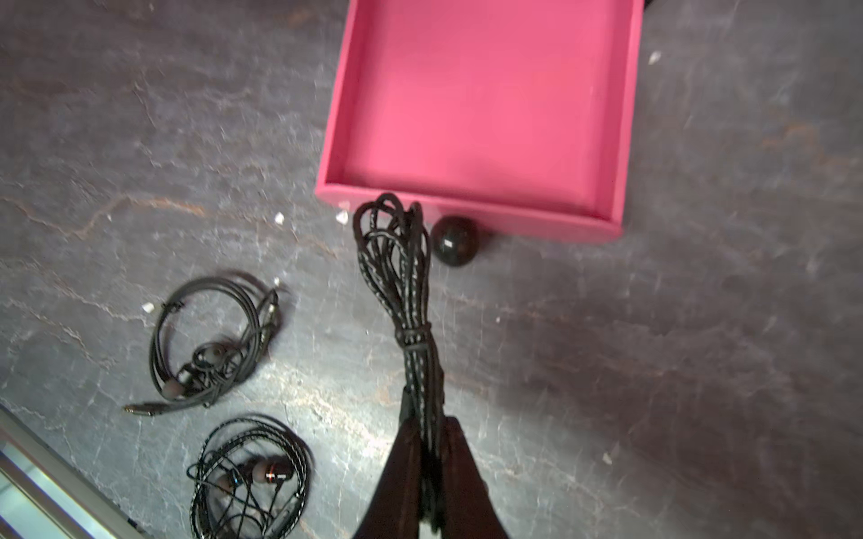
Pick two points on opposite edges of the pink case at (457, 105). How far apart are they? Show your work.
Physical span: about 17.2 cm
Edges: (333, 94), (631, 122)
Apparent span = sqrt((631 - 333)^2 + (122 - 94)^2) = 299 px
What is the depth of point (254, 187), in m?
0.23
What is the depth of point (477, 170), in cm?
20.3
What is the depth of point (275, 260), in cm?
22.0
